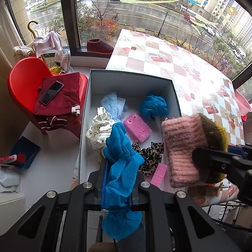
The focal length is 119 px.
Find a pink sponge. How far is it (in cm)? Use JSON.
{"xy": [136, 127], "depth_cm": 29.0}
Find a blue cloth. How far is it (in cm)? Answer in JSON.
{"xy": [120, 166], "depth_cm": 9.2}
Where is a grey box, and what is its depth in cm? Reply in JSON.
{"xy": [129, 81], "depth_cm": 27.6}
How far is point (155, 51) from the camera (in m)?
0.421
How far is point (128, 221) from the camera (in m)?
0.086
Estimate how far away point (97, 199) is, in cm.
6.9
